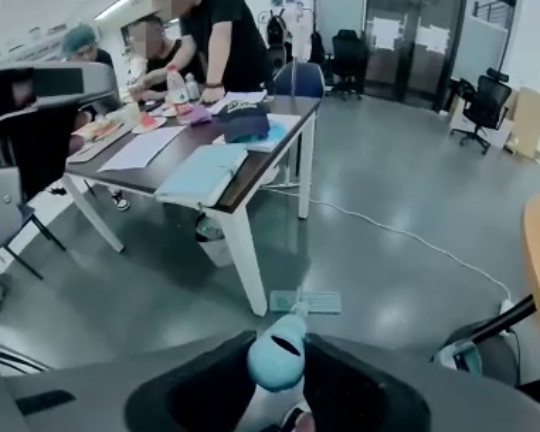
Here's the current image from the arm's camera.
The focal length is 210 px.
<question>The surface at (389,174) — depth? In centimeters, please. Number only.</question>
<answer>176.9</answer>
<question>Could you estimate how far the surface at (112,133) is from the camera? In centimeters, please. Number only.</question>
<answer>77.6</answer>
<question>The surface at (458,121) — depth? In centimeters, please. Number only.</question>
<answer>256.7</answer>
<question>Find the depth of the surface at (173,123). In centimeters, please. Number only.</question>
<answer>81.0</answer>
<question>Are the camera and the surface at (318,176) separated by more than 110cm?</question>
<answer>Yep.</answer>
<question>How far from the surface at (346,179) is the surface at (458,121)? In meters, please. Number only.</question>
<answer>2.787</answer>
